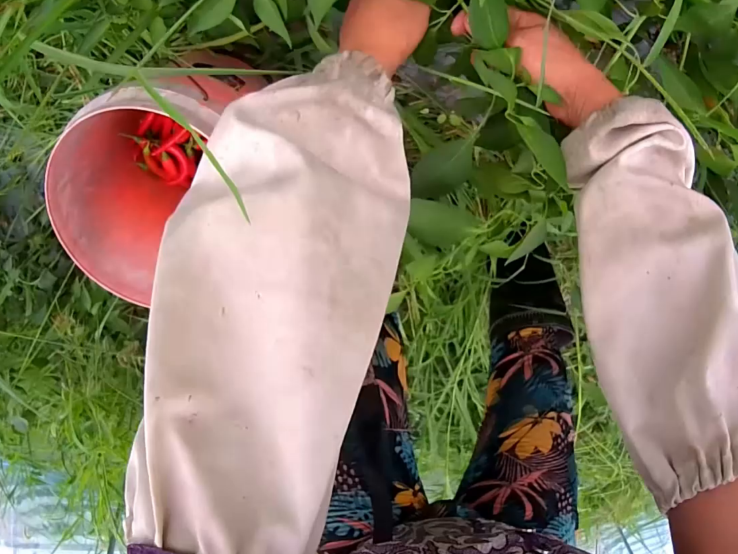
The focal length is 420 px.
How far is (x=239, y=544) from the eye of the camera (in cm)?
14.1

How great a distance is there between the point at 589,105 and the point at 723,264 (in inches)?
5.89

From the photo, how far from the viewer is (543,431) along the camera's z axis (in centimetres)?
49.9

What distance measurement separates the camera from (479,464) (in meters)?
0.52

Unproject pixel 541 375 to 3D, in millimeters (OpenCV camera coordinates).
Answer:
(245, 141, 545)

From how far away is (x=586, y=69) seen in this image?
0.815 feet

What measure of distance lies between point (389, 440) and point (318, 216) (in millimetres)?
362

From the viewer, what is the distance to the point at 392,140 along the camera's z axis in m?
0.26

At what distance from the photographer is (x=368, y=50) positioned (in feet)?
0.89

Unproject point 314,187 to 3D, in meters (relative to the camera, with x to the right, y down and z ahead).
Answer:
(-0.027, -0.044, 0.198)

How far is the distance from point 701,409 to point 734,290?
7.2 cm

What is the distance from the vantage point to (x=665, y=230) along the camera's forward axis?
0.21 metres

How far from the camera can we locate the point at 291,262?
0.19 metres

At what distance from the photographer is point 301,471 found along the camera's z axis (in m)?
0.16

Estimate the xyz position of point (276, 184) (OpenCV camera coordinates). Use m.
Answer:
(-0.048, -0.047, 0.206)

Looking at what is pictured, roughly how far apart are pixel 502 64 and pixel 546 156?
0.300 ft
